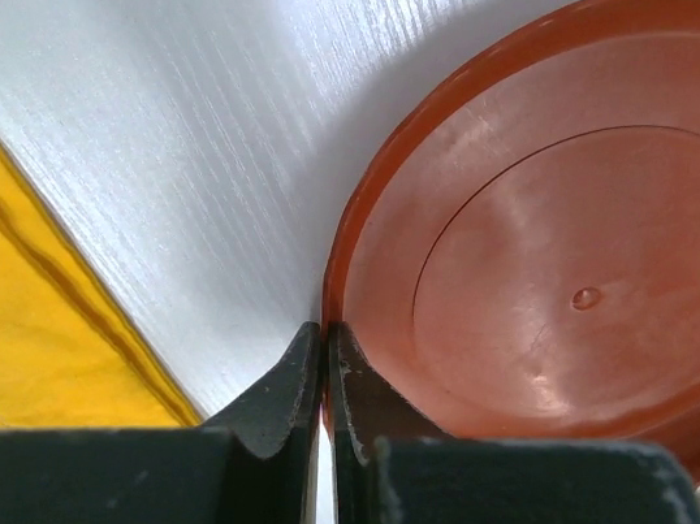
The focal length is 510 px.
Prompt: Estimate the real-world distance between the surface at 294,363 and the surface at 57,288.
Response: 0.069 m

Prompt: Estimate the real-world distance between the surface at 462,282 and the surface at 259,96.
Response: 0.074 m

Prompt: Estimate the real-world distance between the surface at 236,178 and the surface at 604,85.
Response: 0.089 m

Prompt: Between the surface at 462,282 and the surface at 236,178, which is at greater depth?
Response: the surface at 462,282

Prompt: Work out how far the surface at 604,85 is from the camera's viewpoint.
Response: 0.119 m

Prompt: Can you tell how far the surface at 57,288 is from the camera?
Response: 0.130 m

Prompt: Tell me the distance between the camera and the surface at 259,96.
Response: 0.114 m

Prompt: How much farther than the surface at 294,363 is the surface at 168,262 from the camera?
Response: 0.023 m

